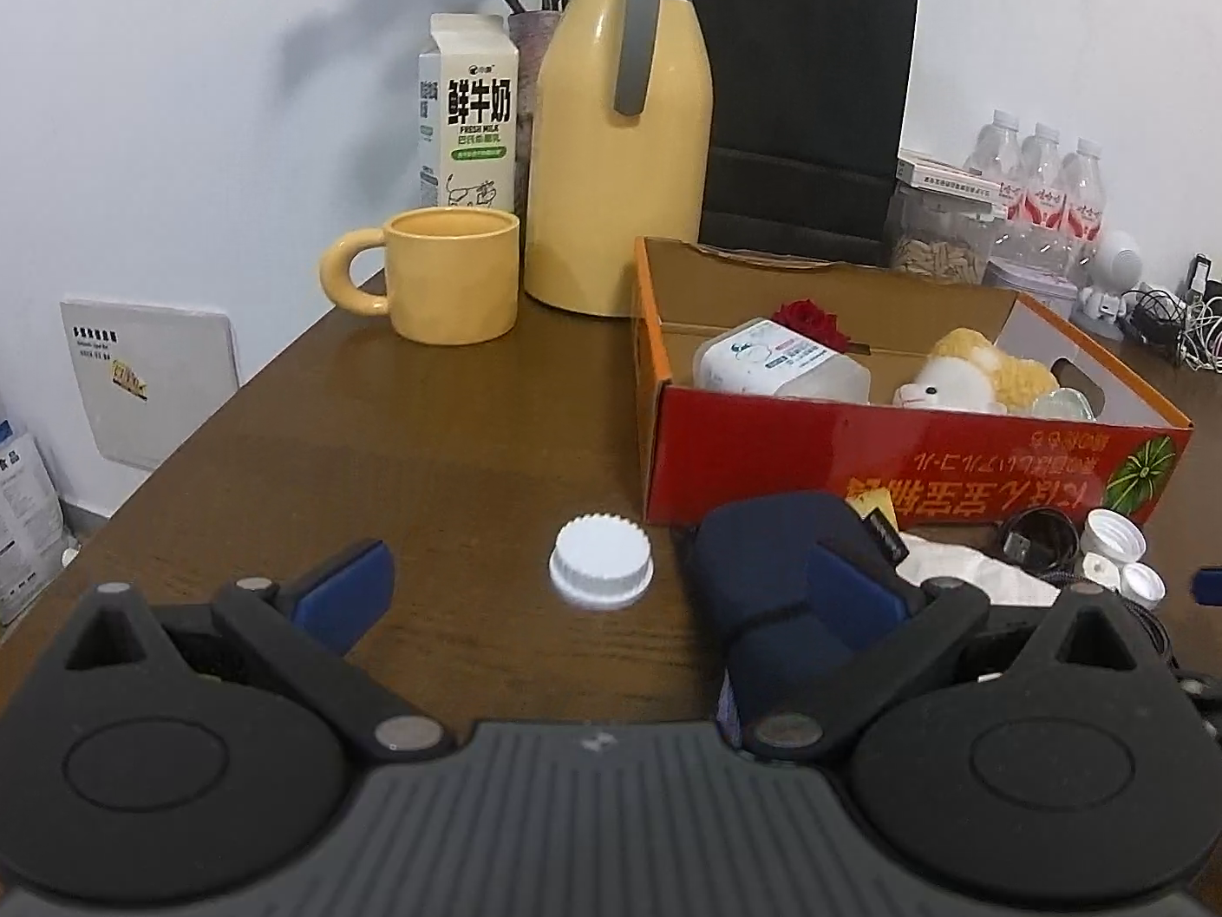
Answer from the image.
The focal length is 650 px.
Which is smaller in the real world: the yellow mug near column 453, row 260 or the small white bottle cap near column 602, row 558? The small white bottle cap
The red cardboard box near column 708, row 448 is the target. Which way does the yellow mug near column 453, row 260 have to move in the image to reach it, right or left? Right
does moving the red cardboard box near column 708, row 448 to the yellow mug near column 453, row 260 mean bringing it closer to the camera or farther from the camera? Farther
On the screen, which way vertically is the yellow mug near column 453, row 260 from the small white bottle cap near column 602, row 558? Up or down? Up
